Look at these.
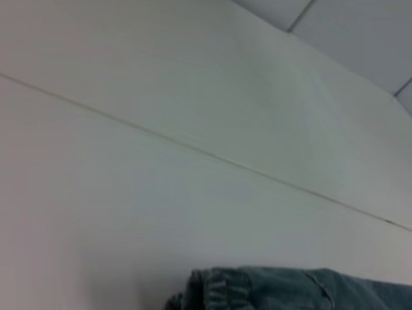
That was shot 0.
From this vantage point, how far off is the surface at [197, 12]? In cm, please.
about 72.5 centimeters

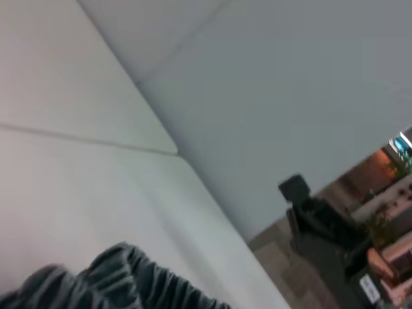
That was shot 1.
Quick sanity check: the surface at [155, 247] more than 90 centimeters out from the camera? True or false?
false

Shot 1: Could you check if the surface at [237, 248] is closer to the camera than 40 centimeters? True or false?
false

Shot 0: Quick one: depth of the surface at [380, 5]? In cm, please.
about 96.8 centimeters

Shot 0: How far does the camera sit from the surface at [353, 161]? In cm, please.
about 66.2 centimeters

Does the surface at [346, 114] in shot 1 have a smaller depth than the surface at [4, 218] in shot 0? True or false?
false

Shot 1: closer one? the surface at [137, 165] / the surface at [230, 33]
the surface at [137, 165]

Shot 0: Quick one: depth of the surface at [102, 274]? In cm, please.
about 26.3 centimeters

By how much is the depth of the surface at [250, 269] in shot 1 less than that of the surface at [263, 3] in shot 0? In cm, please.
25.4 centimeters

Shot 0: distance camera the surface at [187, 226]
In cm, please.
about 33.9 centimeters

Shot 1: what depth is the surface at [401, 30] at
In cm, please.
about 62.3 centimeters

